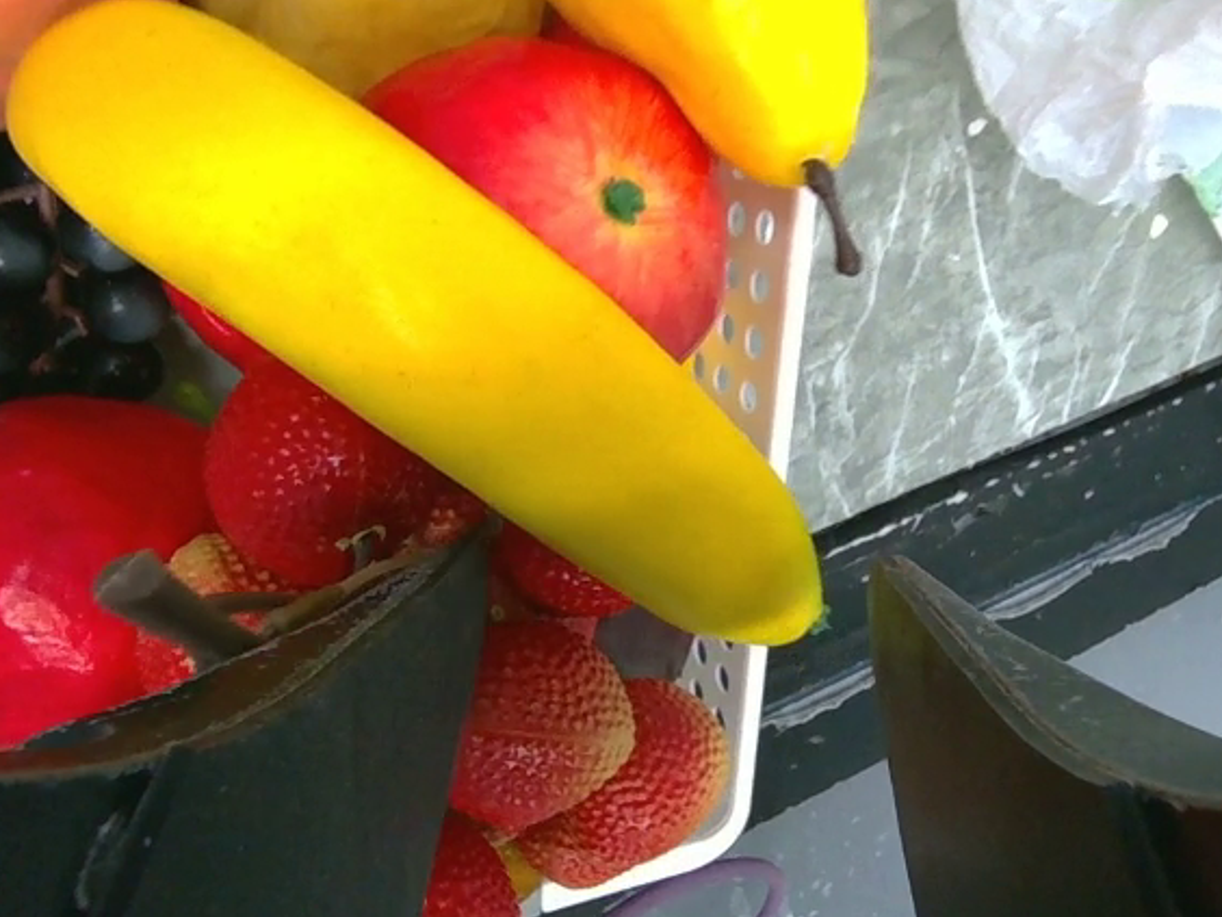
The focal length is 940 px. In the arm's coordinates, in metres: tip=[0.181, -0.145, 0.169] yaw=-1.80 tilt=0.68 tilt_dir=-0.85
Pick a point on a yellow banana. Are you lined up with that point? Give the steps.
Yellow banana: pixel (406, 302)
Where the gripper would land if lowered straight down: (676, 568)
Offset right in the picture ≈ -0.036 m
Offset up in the picture ≈ 0.045 m
Picture right, in the arm's axes = (cos(yaw), sin(yaw)) = (cos(-1.80), sin(-1.80)) = (-0.227, -0.974)
Picture up, in the arm's axes = (-sin(yaw), cos(yaw)) = (0.974, -0.227)
Move = offset right × picture right + offset up × picture up = -0.036 × (-0.227, -0.974) + 0.045 × (0.974, -0.227) = (0.052, 0.025) m
Target = tip + move = (0.181, -0.145) + (0.052, 0.025) = (0.233, -0.120) m
Distance to move = √(0.052² + 0.025²) = 0.058 m
Lined up (within 0.02 m)? 0.058 ≥ 0.02, so no
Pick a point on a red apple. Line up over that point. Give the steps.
Red apple: pixel (590, 161)
Where the gripper would land if lowered straight down: (676, 568)
Offset right in the picture ≈ 0.000 m
Offset up in the picture ≈ 0.061 m
Picture right, in the arm's axes = (cos(yaw), sin(yaw)) = (cos(-1.80), sin(-1.80)) = (-0.227, -0.974)
Picture up, in the arm's axes = (-sin(yaw), cos(yaw)) = (0.974, -0.227)
Move = offset right × picture right + offset up × picture up = 0.000 × (-0.227, -0.974) + 0.061 × (0.974, -0.227) = (0.059, -0.014) m
Target = tip + move = (0.181, -0.145) + (0.059, -0.014) = (0.240, -0.159) m
Distance to move = √(0.059² + (-0.014)²) = 0.061 m
Lined up already (within 0.02 m)? 0.061 ≥ 0.02, so no
